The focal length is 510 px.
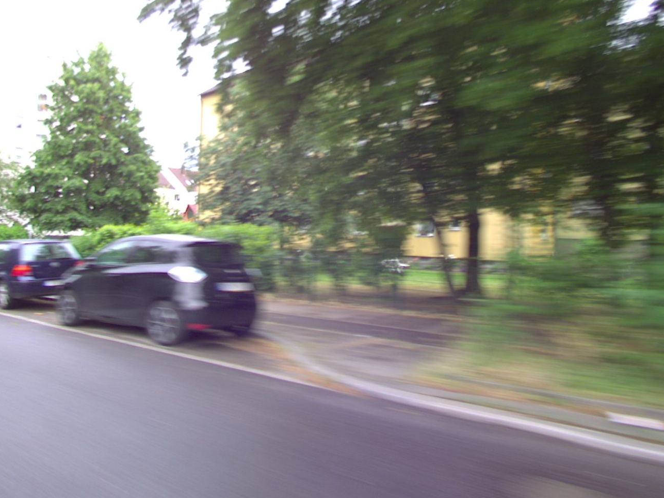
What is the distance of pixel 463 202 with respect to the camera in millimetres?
11272

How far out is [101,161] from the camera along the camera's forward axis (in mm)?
28903

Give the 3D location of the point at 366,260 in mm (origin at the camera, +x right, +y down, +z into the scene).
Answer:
(858, 297, 13551)

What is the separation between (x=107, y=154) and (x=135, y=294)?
82.3ft

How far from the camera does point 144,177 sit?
97.0ft

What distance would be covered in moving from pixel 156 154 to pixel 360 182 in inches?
971

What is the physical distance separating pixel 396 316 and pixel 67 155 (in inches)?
980

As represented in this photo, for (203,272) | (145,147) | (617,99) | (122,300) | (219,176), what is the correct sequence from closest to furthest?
(203,272), (122,300), (617,99), (219,176), (145,147)

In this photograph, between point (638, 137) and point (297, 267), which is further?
point (297, 267)

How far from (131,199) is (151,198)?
209cm

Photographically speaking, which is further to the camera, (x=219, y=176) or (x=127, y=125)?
(x=127, y=125)

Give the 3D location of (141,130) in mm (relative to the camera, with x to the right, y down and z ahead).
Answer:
(-11884, -7181, 30575)

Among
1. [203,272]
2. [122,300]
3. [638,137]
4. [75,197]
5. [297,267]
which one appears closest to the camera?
[203,272]

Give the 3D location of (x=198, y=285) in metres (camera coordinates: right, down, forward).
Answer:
(-1.79, 0.48, 6.76)

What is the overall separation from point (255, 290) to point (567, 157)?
7.94m

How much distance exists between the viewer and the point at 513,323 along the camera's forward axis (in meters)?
11.0

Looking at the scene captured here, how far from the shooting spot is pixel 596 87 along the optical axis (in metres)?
8.66

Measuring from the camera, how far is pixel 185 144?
2456cm

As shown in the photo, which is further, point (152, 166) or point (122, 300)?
point (152, 166)

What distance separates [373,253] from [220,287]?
7265mm

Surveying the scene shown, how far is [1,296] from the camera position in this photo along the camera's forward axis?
1000 centimetres

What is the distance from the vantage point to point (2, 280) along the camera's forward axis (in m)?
10.2

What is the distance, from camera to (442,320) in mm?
11324
